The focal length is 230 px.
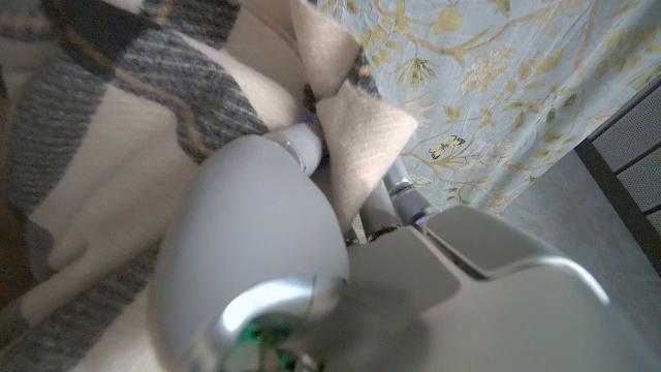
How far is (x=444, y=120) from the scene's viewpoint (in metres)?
0.518

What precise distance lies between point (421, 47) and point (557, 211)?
3.883 feet

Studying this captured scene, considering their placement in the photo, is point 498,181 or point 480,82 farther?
point 498,181

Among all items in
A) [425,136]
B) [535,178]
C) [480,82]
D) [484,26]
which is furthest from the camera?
[535,178]

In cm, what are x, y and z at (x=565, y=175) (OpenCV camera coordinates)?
(122.4, -7.8, 117.3)

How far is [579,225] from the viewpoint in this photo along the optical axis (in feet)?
3.408

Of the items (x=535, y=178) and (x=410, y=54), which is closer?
(x=410, y=54)

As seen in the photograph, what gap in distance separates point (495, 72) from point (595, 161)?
1.269 metres

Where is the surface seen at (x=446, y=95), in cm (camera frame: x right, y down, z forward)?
(24.7, -18.1, 47.0)

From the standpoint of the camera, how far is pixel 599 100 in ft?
1.472

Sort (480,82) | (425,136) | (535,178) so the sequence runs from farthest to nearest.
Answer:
(535,178)
(425,136)
(480,82)

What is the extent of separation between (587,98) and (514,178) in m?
0.246

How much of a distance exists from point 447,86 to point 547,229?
1021 millimetres

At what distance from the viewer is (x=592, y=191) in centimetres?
112.0

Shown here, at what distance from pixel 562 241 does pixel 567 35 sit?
1006 millimetres

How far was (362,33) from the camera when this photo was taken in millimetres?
392

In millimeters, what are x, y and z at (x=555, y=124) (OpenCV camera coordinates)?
(501, -135, 502)

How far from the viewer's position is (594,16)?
1.136 ft

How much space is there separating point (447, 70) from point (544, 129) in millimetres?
289

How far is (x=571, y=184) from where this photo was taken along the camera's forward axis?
1.144m

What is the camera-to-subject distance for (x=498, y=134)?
1.764ft

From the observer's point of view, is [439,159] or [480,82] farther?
[439,159]

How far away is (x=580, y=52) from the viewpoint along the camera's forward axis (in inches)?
15.16
